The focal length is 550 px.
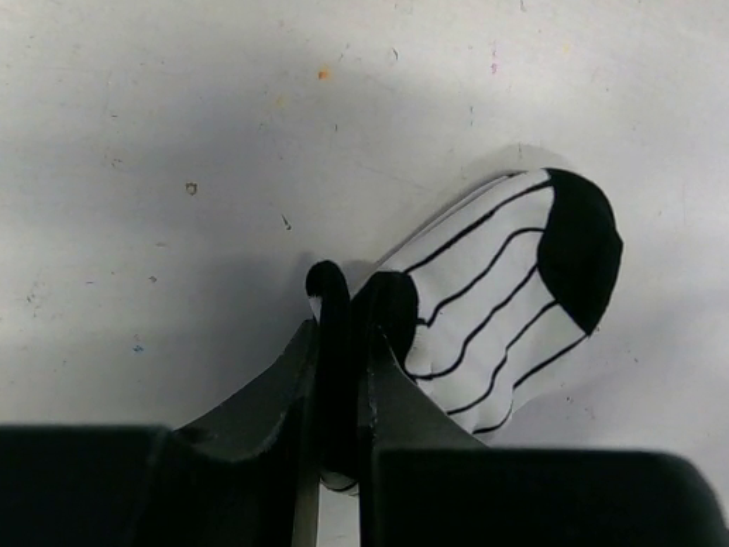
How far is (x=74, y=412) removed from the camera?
5.01 inches

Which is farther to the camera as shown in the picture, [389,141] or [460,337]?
[460,337]

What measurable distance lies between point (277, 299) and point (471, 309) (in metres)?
0.063

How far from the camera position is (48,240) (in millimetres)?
115

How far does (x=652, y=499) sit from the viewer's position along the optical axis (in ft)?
0.104

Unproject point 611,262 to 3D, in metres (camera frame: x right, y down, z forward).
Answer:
(0.088, -0.004, 0.194)

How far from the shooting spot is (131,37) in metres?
0.114

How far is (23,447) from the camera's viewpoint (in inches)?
1.33

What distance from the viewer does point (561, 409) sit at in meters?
0.231

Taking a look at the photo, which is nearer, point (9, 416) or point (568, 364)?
point (9, 416)

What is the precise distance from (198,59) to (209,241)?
0.136 feet

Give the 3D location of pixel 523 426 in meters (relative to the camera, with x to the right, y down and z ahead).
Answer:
(0.064, 0.061, 0.220)

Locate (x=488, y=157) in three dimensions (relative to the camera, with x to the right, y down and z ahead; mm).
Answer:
(39, -37, 174)

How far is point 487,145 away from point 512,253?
35 millimetres

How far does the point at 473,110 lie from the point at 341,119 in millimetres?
45

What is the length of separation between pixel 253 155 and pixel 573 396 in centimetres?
17.3

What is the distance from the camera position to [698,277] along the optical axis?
0.868ft

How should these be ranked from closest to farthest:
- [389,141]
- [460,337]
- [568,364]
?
[389,141] → [460,337] → [568,364]

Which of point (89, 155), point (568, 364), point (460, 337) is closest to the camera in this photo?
point (89, 155)

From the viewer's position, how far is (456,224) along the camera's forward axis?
16.6 centimetres

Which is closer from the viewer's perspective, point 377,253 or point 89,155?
point 89,155

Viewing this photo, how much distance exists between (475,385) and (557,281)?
0.151 feet

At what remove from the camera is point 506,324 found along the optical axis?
185mm
